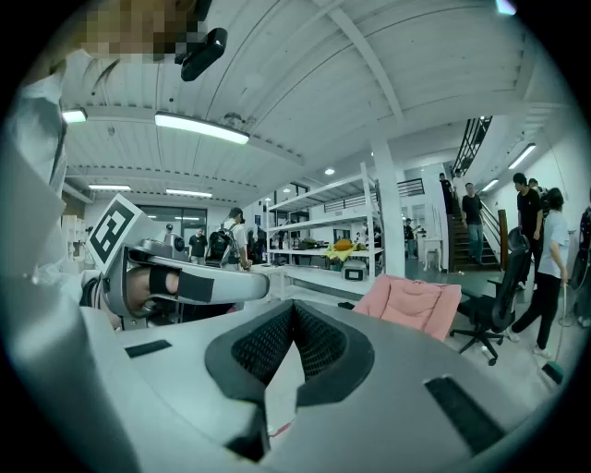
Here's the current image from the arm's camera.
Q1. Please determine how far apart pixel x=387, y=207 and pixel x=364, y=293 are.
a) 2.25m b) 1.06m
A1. b

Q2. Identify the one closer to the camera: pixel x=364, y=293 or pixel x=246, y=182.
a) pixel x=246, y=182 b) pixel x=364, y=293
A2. b

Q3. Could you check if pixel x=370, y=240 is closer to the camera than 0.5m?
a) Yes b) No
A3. b

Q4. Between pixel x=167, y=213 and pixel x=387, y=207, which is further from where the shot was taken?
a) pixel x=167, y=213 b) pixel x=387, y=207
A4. a

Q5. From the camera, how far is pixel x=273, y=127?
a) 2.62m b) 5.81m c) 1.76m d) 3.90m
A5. c

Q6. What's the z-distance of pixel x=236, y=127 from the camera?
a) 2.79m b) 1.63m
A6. b

